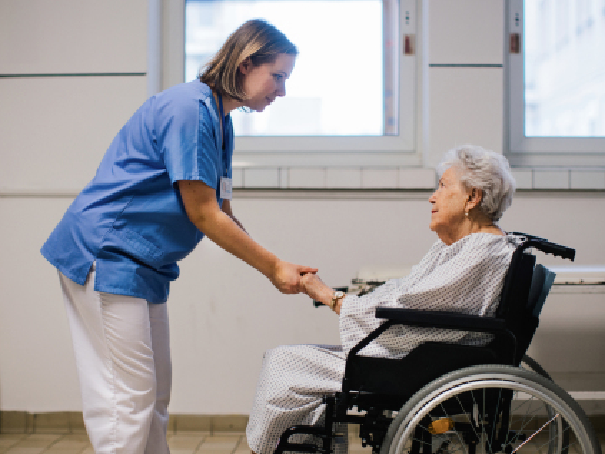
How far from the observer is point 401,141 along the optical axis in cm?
273

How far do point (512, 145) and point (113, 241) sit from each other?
72.7 inches

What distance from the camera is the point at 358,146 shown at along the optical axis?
2.74 m

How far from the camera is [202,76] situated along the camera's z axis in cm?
161

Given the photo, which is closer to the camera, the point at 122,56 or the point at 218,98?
the point at 218,98

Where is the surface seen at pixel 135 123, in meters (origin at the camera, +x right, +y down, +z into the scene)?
(-0.42, -0.26, 1.56)

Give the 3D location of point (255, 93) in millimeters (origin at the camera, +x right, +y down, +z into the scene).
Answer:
(-123, -348, 1609)

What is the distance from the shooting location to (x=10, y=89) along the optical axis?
2.59 metres

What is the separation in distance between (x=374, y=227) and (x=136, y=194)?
1258mm

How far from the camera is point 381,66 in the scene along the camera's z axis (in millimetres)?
2763

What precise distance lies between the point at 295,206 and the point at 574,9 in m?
1.53

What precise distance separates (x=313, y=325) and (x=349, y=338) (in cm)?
110

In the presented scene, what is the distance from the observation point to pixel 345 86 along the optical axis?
109 inches

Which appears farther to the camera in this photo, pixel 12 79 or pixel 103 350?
pixel 12 79

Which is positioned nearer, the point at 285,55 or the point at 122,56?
the point at 285,55

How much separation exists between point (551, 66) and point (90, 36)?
1.99 meters

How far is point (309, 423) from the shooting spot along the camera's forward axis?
1.55 meters

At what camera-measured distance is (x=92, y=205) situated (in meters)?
1.53

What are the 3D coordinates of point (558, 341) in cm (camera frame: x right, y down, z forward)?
(106, 47, 254)

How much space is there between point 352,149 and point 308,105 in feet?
0.94

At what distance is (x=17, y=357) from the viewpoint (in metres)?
2.62
